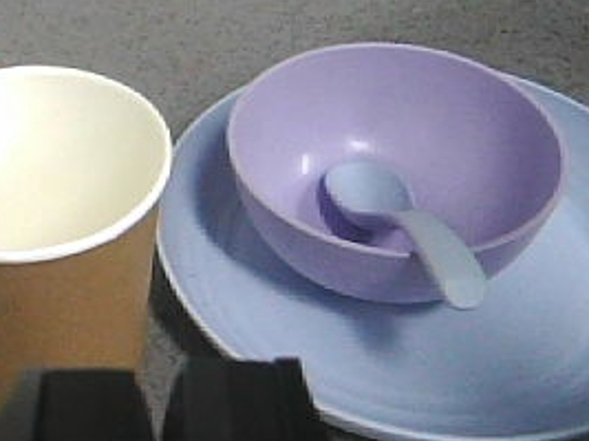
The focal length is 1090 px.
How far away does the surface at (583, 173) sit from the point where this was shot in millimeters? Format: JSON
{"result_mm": 511}

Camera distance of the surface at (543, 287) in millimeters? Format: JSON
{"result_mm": 465}

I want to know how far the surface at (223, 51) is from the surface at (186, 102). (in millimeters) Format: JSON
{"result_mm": 51}

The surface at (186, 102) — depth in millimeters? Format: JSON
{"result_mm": 554}

